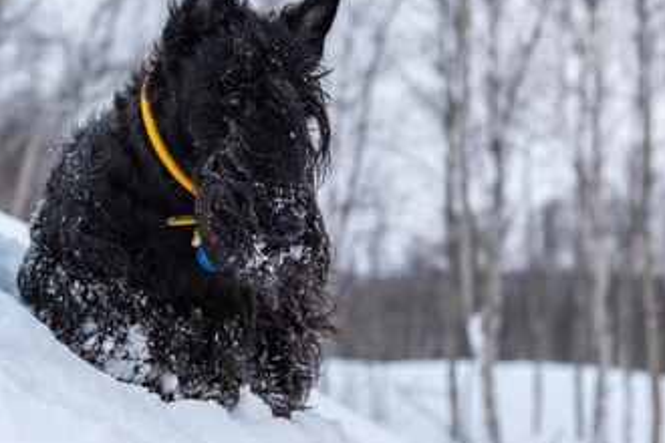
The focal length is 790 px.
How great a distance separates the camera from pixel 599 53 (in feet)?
41.9

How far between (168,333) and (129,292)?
19cm

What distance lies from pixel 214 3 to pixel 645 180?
26.3 ft

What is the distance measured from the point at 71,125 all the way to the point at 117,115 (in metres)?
0.49

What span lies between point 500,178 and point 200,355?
931cm

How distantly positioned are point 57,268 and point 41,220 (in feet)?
0.96

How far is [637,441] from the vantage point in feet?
62.1

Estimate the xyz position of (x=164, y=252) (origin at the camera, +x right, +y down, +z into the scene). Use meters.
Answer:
(-0.57, 0.11, 2.65)

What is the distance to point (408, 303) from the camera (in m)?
41.3

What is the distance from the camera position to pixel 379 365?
74.4 feet

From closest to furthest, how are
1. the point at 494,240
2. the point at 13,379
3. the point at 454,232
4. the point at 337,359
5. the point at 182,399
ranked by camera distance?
the point at 13,379 < the point at 182,399 < the point at 494,240 < the point at 454,232 < the point at 337,359

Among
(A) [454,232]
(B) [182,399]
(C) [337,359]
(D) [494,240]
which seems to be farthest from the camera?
(C) [337,359]

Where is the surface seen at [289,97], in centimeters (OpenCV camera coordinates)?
(-14, -40, 259)

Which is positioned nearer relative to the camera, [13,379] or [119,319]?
[13,379]

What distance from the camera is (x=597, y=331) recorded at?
14.3 m

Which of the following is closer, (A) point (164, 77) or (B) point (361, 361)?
(A) point (164, 77)

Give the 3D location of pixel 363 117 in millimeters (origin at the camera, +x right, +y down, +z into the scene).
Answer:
(563, -1959, 15381)

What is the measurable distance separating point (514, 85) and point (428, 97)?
2348 millimetres

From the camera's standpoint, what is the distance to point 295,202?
8.45ft

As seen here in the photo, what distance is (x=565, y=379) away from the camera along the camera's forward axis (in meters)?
23.0

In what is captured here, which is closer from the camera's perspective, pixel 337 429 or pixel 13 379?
pixel 13 379

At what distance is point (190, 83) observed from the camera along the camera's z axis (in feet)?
8.72

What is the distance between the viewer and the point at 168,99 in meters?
2.72
